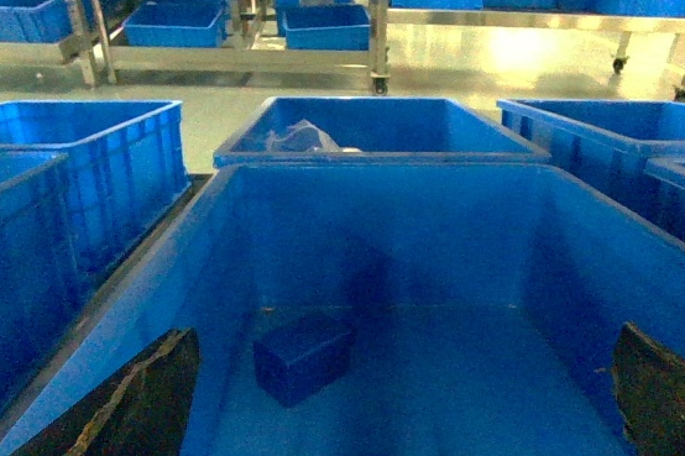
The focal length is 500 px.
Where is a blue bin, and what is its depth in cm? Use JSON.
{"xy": [450, 121], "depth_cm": 87.9}
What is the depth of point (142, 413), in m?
0.078
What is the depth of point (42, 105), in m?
0.889
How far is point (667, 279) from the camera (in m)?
0.304
